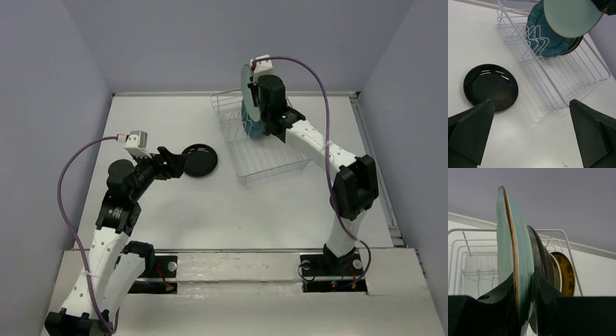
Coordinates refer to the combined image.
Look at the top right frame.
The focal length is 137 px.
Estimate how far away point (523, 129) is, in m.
0.389
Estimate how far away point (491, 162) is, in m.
0.315
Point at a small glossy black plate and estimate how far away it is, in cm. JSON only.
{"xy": [491, 87], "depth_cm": 39.2}
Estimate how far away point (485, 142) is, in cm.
12.3
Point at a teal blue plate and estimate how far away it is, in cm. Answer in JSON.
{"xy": [545, 40], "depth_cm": 49.8}
